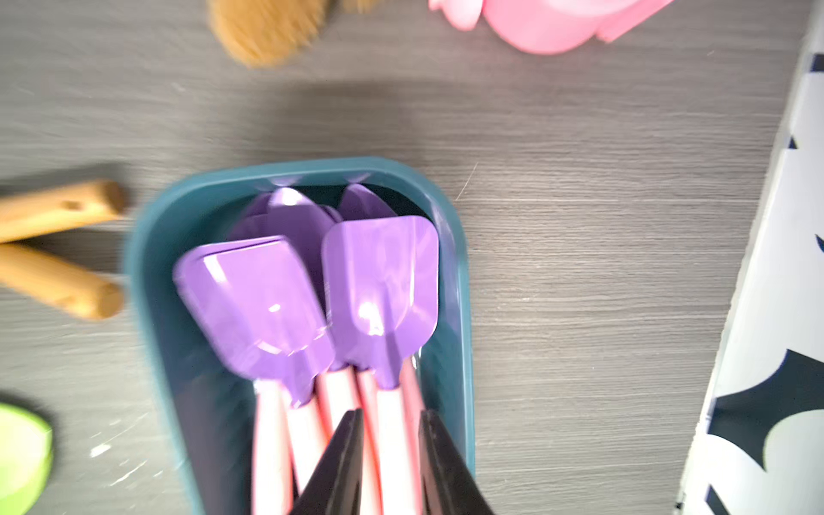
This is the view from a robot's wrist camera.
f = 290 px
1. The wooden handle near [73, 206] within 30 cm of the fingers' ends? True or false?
True
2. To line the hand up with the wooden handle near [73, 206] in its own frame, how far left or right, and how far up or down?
Left by 19.2 cm, then up by 3.8 cm
